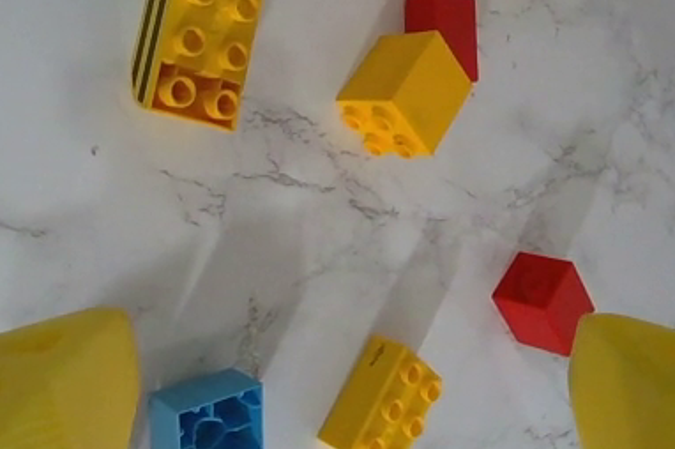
Query: The light blue brick at (207,435) is on the left or the right of the end effector? Tell me briefly.
Result: left
Query: The long eight-stud yellow brick at (202,20) is on the left or the right of the end effector? Tell me briefly.
Result: left
Query: The lone red brick at (543,299) is on the left or the right of the end effector? Tell me briefly.
Result: right
Query: The small red brick at (442,29) is on the left or the right of the end effector? Tell me briefly.
Result: right
Query: The four-stud yellow brick at (403,92) is on the left or the right of the end effector? Tell me briefly.
Result: right
Query: How much approach distance remains between the fingertips and the small red brick at (442,29) in cm? Tell me briefly.
Result: 20.8 centimetres.
Query: What is the up/down distance the TCP must travel in the tool frame to align with the light blue brick at (207,435) in cm? Tell me briefly.
Result: 12.8 centimetres down relative to the gripper axis.
Query: Quick check: fingertips to the lone red brick at (543,299), along the approach axis, how far in cm? Tell me briefly.
Result: Around 18.4 centimetres forward.
